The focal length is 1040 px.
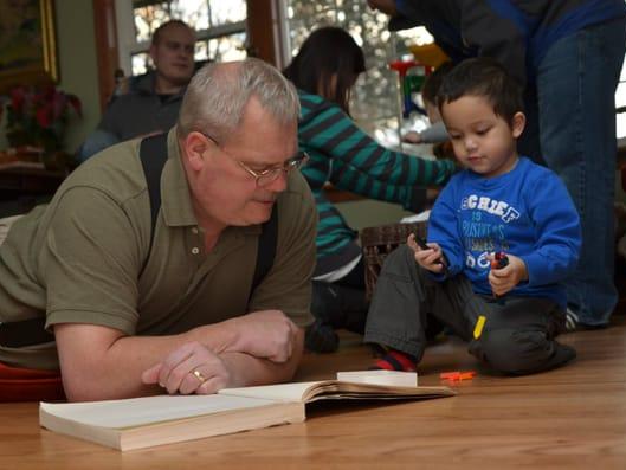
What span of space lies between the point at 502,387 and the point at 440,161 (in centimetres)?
148

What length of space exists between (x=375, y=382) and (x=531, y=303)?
0.60 m

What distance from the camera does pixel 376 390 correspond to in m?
1.52

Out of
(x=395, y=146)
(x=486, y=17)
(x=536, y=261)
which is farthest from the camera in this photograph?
(x=395, y=146)

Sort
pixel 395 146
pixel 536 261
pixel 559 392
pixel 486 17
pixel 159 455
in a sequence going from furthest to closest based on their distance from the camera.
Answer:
pixel 395 146
pixel 486 17
pixel 536 261
pixel 559 392
pixel 159 455

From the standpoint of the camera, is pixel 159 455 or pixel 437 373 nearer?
pixel 159 455

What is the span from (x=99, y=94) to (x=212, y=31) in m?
0.71

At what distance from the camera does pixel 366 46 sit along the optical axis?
4926mm

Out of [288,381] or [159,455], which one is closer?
[159,455]

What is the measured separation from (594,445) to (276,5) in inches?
167

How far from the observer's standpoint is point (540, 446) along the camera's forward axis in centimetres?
116

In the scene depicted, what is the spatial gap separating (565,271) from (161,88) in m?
2.64

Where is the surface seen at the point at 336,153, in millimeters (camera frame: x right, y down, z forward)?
(69, -239, 3064)

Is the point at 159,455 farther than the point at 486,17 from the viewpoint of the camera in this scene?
No

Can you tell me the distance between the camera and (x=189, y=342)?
67.7 inches

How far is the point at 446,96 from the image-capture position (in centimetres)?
224

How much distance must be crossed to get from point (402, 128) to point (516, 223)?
2732 mm

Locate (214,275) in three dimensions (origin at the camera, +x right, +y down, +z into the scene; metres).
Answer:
(-0.18, 0.07, 1.89)

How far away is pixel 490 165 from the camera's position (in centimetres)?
221

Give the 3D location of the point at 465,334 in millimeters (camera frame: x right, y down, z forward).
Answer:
(333, 217, 2285)

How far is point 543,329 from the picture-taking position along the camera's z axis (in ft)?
6.91

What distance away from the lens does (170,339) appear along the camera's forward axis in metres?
1.74

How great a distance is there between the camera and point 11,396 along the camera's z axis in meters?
2.06
